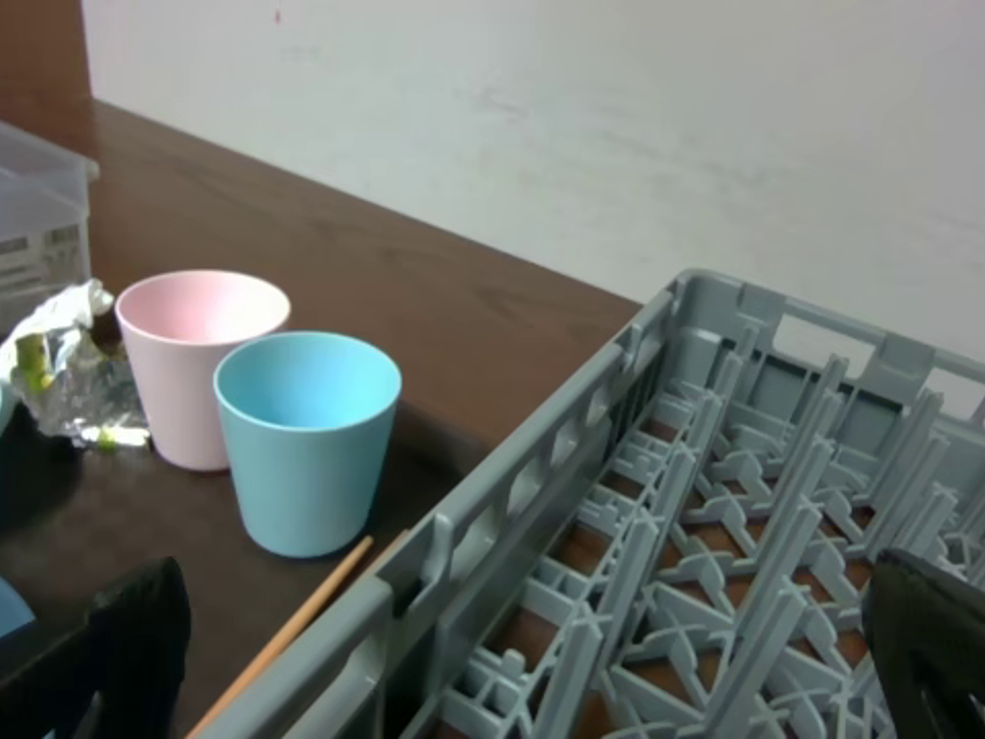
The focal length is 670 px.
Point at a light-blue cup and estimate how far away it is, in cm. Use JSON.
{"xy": [308, 382], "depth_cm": 31.7}
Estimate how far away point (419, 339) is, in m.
0.506
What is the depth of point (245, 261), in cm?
56.5
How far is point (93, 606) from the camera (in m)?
0.076
